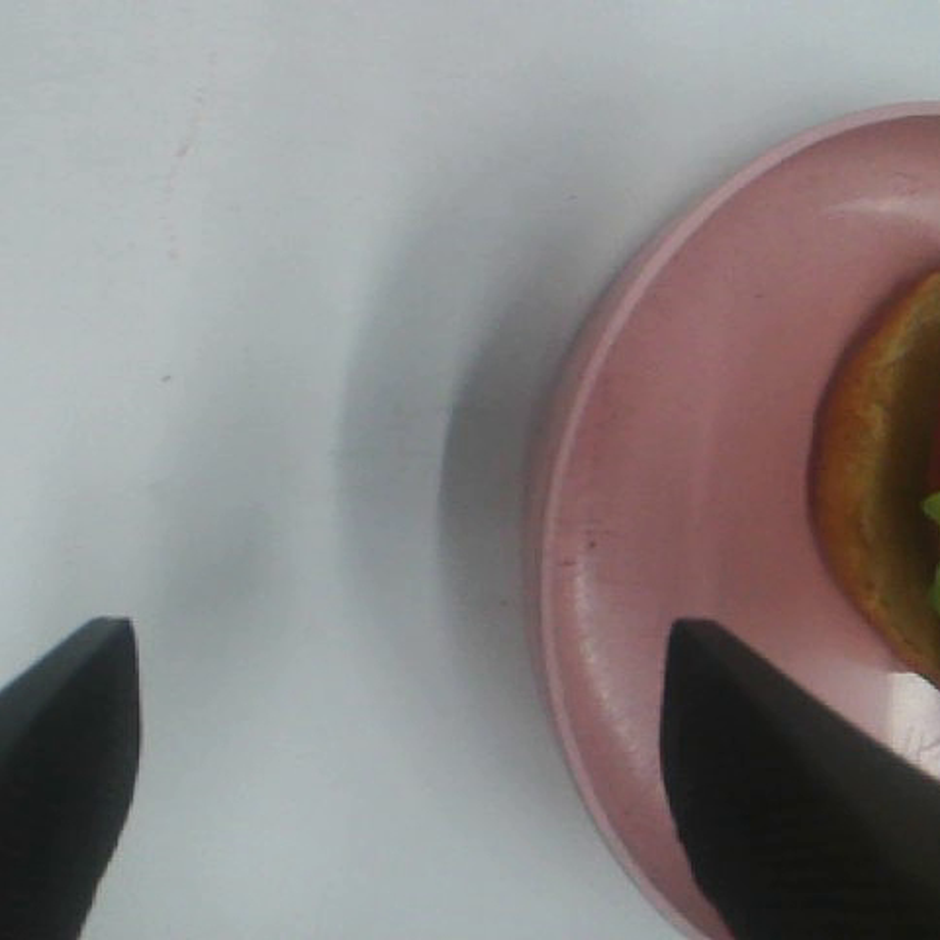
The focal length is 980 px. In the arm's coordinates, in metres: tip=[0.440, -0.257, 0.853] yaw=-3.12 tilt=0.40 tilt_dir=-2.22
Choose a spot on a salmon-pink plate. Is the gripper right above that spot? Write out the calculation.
Salmon-pink plate: at (660, 510)
Spot straight below the gripper: (283, 552)
Offset right in the image ≈ 0.088 m
Offset up in the image ≈ 0.008 m
Image right, in the arm's axes = (cos(yaw), sin(yaw)) = (cos(-3.12), sin(-3.12)) = (-1.000, -0.022)
Image up, in the arm's axes = (-sin(yaw), cos(yaw)) = (0.022, -1.000)
Move = offset right × image right + offset up × image up = 0.088 × (-1.000, -0.022) + 0.008 × (0.022, -1.000) = (-0.088, -0.010) m
Goal = tip + move = (0.440, -0.257) + (-0.088, -0.010) = (0.352, -0.267) m
Distance to move = √((-0.088)² + (-0.010)²) = 0.089 m
Lined up (within 0.02 m)? 0.089 ≥ 0.02, so no
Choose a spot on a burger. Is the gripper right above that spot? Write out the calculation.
Burger: at (935, 492)
Spot straight below the gripper: (283, 552)
Offset right in the image ≈ 0.136 m
Offset up in the image ≈ 0.014 m
Image right, in the arm's axes = (cos(yaw), sin(yaw)) = (cos(-3.12), sin(-3.12)) = (-1.000, -0.022)
Image up, in the arm's axes = (-sin(yaw), cos(yaw)) = (0.022, -1.000)
Move = offset right × image right + offset up × image up = 0.136 × (-1.000, -0.022) + 0.014 × (0.022, -1.000) = (-0.136, -0.017) m
Goal = tip + move = (0.440, -0.257) + (-0.136, -0.017) = (0.304, -0.274) m
Distance to move = √((-0.136)² + (-0.017)²) = 0.137 m
Lined up (within 0.02 m)? 0.137 ≥ 0.02, so no
